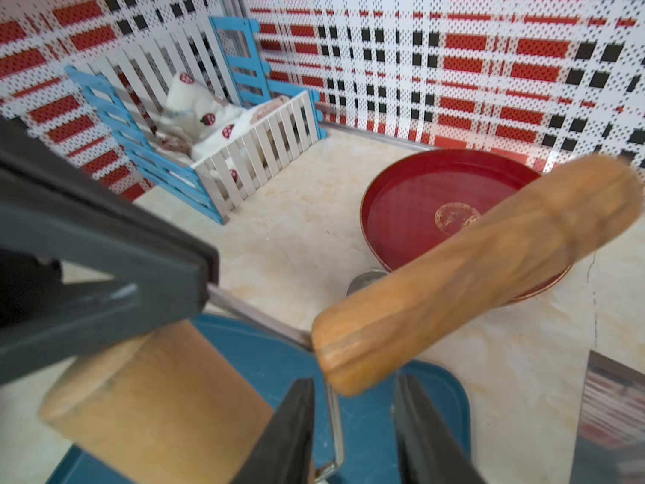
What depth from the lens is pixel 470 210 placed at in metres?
0.436

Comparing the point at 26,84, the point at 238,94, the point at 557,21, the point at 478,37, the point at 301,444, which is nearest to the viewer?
the point at 301,444

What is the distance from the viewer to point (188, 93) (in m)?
0.634

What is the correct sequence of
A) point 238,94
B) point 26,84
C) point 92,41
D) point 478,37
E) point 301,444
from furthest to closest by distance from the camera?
point 238,94 > point 92,41 > point 26,84 > point 478,37 > point 301,444

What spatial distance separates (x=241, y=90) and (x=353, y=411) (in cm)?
72.0

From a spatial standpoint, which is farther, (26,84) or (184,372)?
(26,84)

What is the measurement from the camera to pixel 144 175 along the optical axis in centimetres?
65.6

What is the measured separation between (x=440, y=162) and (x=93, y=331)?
543 millimetres

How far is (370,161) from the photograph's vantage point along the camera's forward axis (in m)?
0.572

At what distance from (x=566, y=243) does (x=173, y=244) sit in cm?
12.1

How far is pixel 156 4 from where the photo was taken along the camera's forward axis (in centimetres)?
58.1

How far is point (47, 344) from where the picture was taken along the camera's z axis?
85 millimetres

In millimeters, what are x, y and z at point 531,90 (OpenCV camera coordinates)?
(349, -235, 440)

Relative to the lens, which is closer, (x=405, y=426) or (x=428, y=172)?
(x=405, y=426)

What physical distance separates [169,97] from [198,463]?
0.693m

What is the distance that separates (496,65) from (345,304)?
541 millimetres

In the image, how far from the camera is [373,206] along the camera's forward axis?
1.573 ft

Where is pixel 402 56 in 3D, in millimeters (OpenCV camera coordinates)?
(158, -337, 537)

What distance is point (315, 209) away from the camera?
1.660ft

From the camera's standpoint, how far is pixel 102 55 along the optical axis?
0.544 m

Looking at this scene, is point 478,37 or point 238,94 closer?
point 478,37

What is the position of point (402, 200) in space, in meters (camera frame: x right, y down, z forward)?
(0.139, -0.066, 0.478)

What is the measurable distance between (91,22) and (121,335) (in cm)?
66.7
